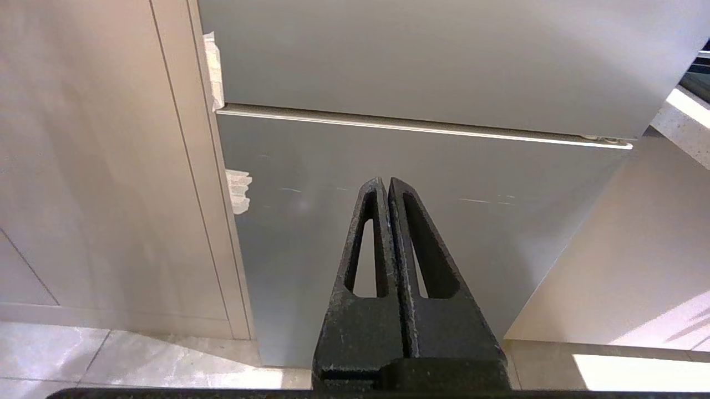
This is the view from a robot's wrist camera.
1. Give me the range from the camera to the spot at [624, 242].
About 858 mm
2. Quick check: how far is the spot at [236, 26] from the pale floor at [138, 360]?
About 923 mm
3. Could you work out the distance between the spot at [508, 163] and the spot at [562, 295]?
About 613 mm
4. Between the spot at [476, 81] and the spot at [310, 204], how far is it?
About 325 mm
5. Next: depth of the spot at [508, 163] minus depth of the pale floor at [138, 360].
About -358 mm
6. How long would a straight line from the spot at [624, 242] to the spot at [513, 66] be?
About 642 mm
